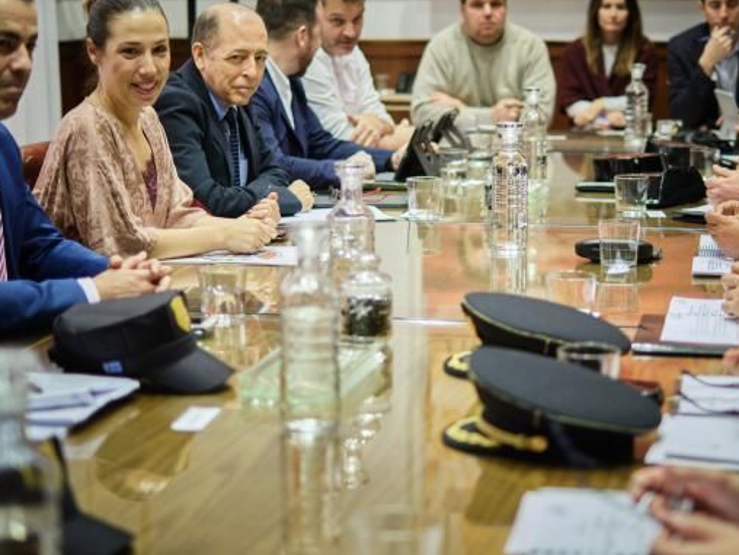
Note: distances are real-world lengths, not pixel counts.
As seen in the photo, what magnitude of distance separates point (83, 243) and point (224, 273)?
3.04 feet

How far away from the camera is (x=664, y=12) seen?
8.22 meters

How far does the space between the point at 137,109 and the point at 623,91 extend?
4.40 meters

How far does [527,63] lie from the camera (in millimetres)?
7142

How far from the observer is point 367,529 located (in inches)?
49.9

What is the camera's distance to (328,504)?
1551 millimetres

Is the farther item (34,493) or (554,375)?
(554,375)

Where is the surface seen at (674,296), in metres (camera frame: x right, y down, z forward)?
(0.59, 0.04, 2.70)

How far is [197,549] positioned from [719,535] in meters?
0.52

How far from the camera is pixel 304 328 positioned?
1.79m

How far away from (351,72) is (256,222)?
348cm

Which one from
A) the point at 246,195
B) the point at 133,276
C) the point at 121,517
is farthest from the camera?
the point at 246,195

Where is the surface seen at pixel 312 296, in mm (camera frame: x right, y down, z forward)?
(-75, 25, 1854)

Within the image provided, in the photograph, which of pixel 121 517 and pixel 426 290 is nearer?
pixel 121 517

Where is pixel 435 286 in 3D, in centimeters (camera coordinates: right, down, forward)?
(13, 2, 282)

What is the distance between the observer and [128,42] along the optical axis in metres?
3.49

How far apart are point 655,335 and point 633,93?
383 cm

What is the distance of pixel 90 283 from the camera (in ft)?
8.17

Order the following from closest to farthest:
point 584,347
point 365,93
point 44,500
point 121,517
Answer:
point 44,500, point 121,517, point 584,347, point 365,93

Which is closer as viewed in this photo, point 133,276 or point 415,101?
point 133,276

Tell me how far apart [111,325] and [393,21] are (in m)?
6.64

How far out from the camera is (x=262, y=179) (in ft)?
13.8

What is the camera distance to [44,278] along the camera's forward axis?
296 cm
